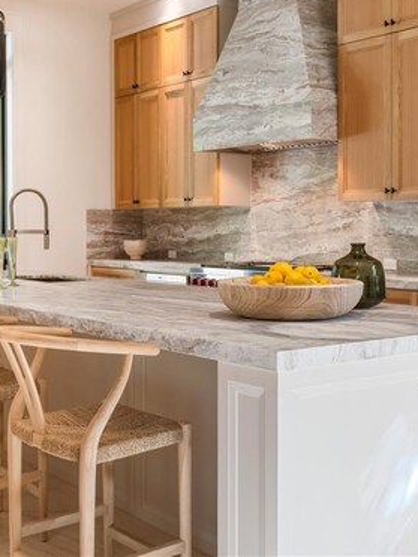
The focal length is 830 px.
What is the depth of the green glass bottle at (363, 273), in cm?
276.6
